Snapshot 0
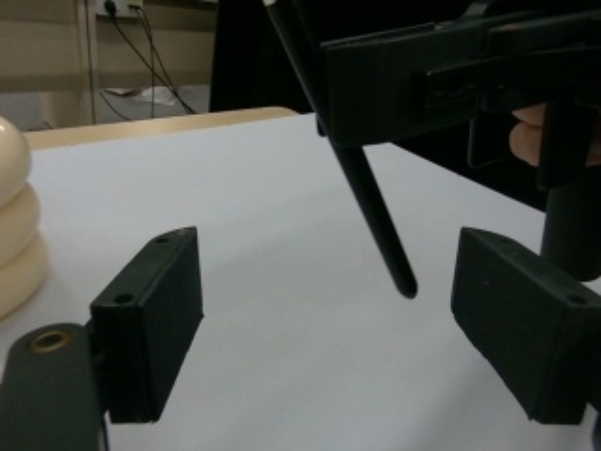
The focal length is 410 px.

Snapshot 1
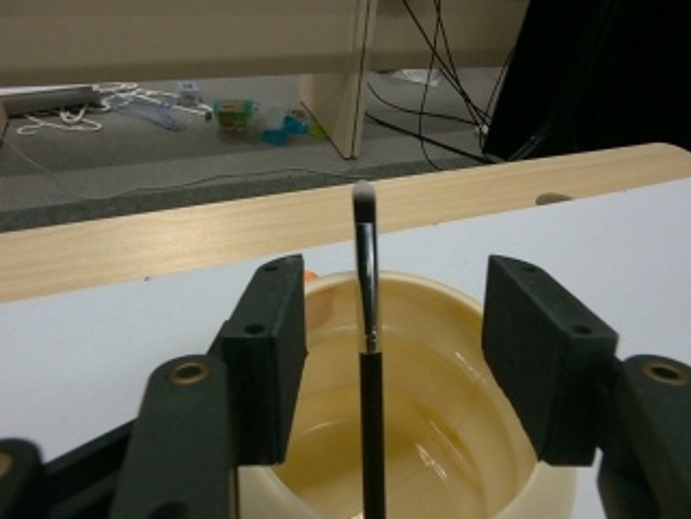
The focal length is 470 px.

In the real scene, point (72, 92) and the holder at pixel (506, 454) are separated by 211.0 cm, point to point.
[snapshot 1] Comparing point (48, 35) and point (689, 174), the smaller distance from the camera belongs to point (689, 174).
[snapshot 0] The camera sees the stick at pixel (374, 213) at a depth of 11.9 cm.
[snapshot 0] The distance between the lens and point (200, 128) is 57.5 cm.
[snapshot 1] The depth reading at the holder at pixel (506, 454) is 15.2 cm.
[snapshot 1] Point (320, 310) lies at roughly 16.0 cm from the camera.
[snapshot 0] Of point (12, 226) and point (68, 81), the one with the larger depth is point (68, 81).
